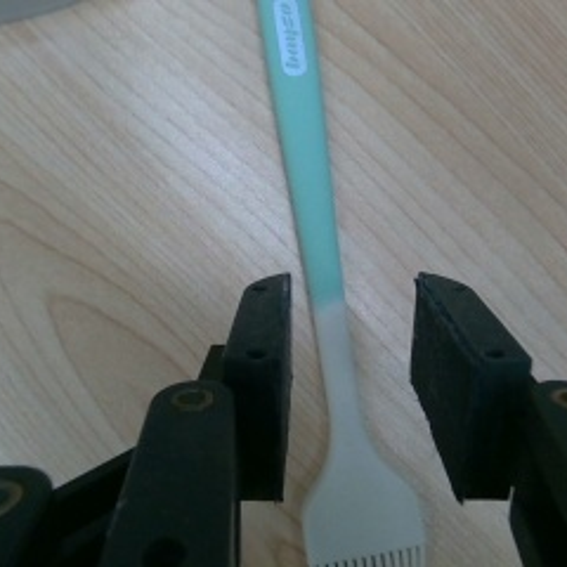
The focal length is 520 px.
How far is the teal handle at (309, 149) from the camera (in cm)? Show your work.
Physical span ≈ 1.4 cm
Edge pixels: (281, 153), (328, 147)
Apparent span = √((328 - 281)² + (153 - 147)²) = 47 px
Distance from the camera = focal length × physical span / apparent span = 520 × 1.4 / 47 = 15.5 cm
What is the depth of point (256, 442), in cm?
7.7
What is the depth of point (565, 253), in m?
0.156
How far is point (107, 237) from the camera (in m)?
0.143
